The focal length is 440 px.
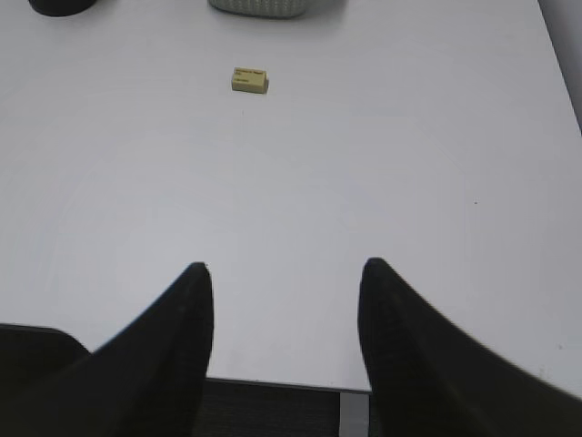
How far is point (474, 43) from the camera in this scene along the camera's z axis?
0.479 metres

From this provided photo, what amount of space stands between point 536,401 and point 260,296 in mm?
282

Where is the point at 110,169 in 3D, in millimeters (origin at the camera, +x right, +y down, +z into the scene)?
(-158, -27, 388)

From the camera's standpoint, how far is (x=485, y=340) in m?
0.323

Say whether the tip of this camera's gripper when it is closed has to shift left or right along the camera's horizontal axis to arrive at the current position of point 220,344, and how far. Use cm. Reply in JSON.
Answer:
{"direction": "left", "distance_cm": 5.0}

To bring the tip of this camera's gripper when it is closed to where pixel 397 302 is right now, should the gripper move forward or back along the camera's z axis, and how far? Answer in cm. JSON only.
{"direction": "back", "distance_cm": 2.7}

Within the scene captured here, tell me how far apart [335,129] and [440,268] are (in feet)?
0.515

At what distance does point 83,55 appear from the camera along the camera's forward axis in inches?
18.05

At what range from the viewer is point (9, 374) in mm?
302

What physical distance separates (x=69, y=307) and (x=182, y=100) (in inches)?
8.28

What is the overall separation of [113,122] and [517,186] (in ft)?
1.204

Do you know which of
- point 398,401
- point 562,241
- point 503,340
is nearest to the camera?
point 398,401

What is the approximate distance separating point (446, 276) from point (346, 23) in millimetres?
298

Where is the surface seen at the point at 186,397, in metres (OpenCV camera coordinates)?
(-0.022, 0.041, 0.094)

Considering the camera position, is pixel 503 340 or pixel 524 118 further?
pixel 524 118

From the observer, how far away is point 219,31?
0.482 m

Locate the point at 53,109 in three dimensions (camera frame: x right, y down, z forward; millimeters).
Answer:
(-224, -86, 421)

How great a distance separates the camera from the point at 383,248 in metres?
0.357

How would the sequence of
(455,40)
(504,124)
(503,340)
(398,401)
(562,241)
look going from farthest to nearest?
1. (455,40)
2. (504,124)
3. (562,241)
4. (503,340)
5. (398,401)

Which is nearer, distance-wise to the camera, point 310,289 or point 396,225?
point 310,289

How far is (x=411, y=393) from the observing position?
8.0cm

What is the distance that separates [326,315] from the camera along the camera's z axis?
32.9 cm

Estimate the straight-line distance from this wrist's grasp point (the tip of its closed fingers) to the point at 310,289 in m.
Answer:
0.222

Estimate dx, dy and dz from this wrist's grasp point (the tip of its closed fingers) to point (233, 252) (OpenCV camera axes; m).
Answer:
(-0.046, 0.015, 0.231)

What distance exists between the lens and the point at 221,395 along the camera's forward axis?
39.7cm

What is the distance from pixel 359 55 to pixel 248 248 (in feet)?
0.806
